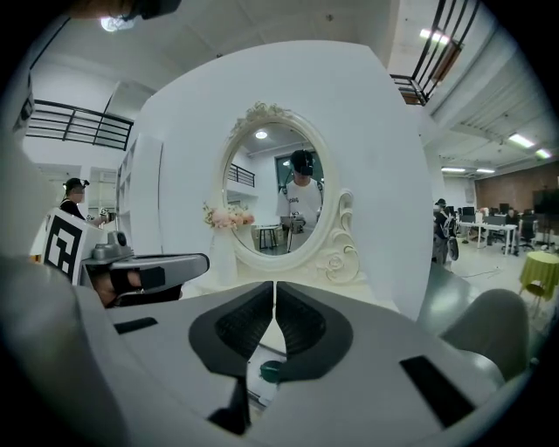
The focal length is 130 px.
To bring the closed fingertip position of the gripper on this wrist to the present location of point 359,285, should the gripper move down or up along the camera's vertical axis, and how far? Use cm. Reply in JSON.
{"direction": "down", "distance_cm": 17.6}

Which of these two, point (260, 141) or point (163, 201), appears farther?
point (163, 201)

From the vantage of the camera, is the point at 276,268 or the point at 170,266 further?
the point at 276,268

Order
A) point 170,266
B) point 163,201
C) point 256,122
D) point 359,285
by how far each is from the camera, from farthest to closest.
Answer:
point 163,201 → point 256,122 → point 359,285 → point 170,266

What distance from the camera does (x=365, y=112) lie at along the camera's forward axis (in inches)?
14.26

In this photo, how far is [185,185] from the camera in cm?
72.9

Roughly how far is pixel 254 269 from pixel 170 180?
0.919m

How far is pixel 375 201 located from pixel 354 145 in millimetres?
207

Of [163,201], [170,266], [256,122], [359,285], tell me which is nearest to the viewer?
[170,266]

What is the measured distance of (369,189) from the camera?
38.3cm

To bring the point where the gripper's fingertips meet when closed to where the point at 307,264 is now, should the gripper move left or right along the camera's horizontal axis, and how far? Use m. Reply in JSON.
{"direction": "right", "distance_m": 0.113}

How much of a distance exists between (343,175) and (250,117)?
1.496ft

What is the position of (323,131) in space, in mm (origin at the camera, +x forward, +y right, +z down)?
(415, 165, -325)

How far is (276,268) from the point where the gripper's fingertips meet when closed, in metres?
0.402

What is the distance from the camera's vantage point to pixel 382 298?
37.2 centimetres

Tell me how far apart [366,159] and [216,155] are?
0.681 metres

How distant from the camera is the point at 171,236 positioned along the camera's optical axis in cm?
83.3

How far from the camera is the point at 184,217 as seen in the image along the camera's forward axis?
2.452ft

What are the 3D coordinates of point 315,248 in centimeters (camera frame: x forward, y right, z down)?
(43.1, 12.6, 9.5)

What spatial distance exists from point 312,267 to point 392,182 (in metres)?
0.411

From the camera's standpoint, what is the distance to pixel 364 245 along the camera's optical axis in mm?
393

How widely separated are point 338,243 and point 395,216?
22.1 cm

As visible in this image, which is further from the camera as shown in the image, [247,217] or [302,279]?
[247,217]

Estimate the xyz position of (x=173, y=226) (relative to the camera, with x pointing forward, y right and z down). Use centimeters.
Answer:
(81.3, -76.7, 4.7)

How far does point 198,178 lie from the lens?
67.5 centimetres

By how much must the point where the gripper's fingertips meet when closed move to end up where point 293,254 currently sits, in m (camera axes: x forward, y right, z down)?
(0.356, 0.063, 0.070)

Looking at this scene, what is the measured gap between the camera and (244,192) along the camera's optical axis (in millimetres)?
602
